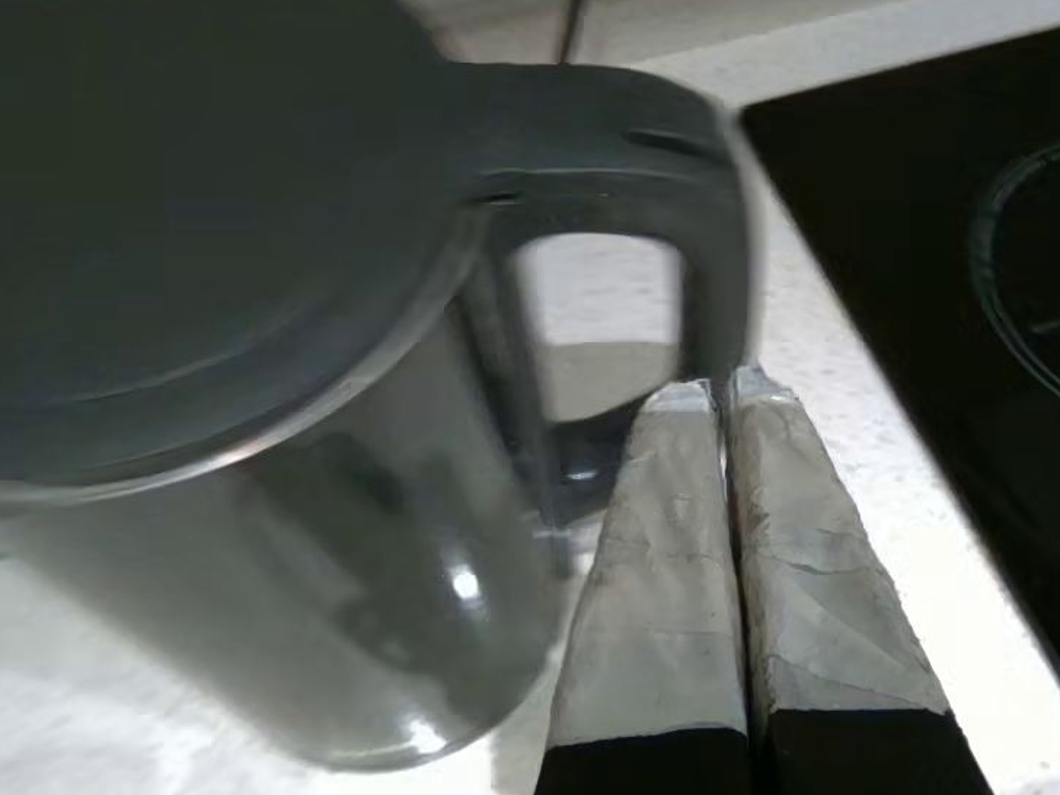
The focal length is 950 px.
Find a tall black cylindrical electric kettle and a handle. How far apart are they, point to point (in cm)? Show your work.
Tall black cylindrical electric kettle: pixel (147, 208), depth ≈ 15.9 cm
Handle: pixel (602, 143), depth ≈ 17.6 cm
Offset across the image ≈ 7.8 cm
Depth offset = 17.6 - 15.9 = 1.7 cm
Total distance = √(offset across the image² + depth offset²) = √(7.8² + 1.7²) = 8.0 cm
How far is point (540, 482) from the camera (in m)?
0.272
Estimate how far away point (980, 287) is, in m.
0.454
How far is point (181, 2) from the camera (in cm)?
18.4
